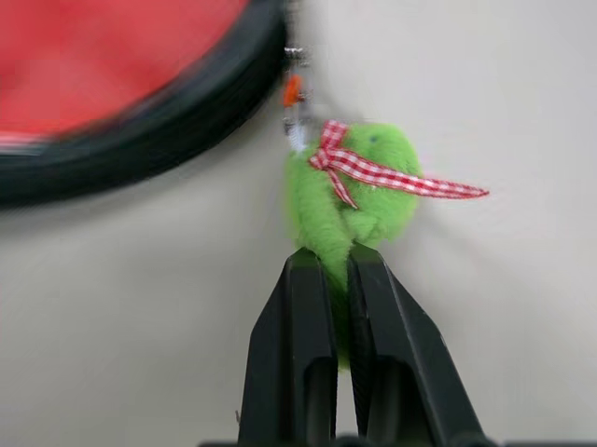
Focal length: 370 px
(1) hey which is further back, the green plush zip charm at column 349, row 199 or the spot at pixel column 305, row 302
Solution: the green plush zip charm at column 349, row 199
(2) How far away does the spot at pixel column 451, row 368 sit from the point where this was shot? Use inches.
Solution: 2.5in
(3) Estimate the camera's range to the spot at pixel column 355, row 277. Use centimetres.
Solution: 7.5cm
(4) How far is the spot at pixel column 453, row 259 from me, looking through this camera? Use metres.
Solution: 0.138m
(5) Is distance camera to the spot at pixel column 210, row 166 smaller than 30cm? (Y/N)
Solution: Y
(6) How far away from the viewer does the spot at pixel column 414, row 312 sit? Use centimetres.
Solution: 7.0cm
